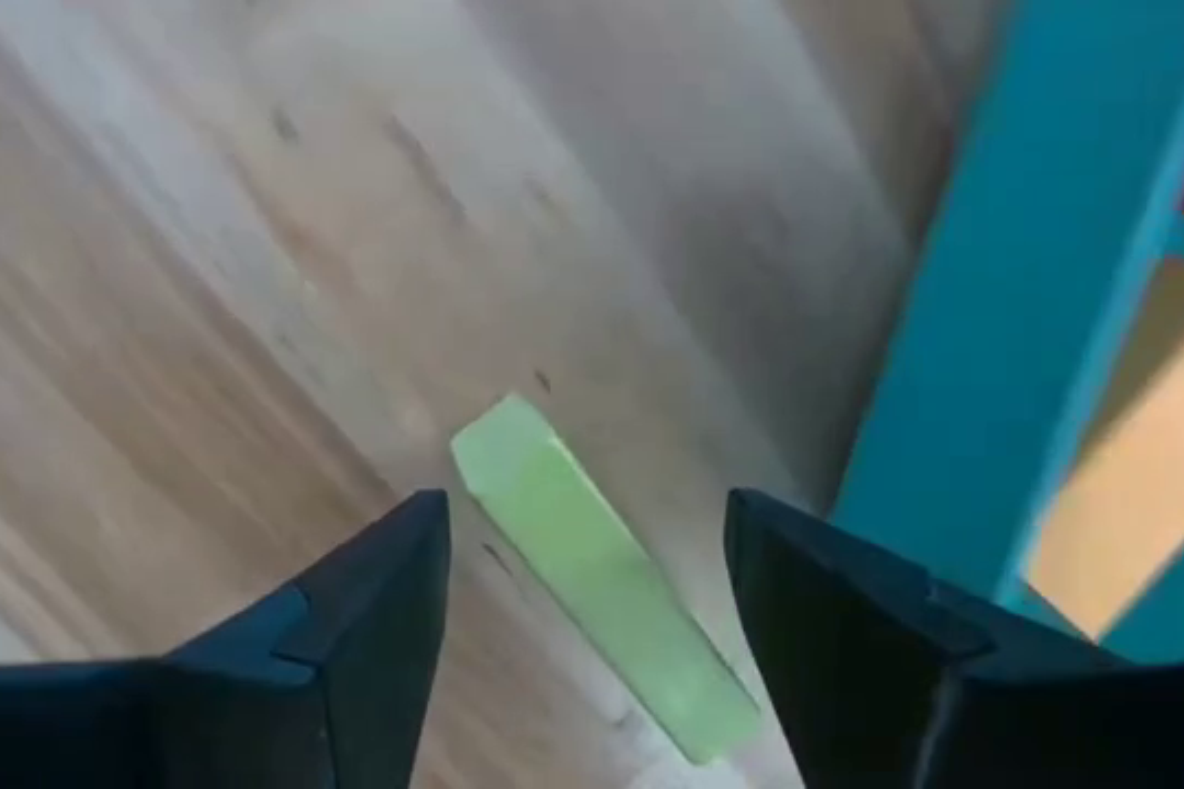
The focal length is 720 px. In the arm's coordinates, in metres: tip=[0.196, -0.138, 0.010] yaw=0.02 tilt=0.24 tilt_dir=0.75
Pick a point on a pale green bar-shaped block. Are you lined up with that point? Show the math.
Pale green bar-shaped block: at (597, 579)
Going straight down, the gripper lands at: (599, 518)
Error right in the image ≈ -0.001 m
Error up in the image ≈ -0.008 m
Image right, in the arm's axes = (cos(yaw), sin(yaw)) = (cos(0.02), sin(0.02)) = (1.000, 0.020)
Image up, in the arm's axes = (-sin(yaw), cos(yaw)) = (-0.020, 1.000)
Move = error right × image right + error up × image up = -0.001 × (1.000, 0.020) + (-0.008) × (-0.020, 1.000) = (-0.001, -0.008) m
Target = tip + move = (0.196, -0.138) + (-0.001, -0.008) = (0.195, -0.146) m
Length of the move = √((-0.001)² + (-0.008)²) = 0.008 m
Lined up (within 0.02 m)? 0.008 < 0.02, so yes
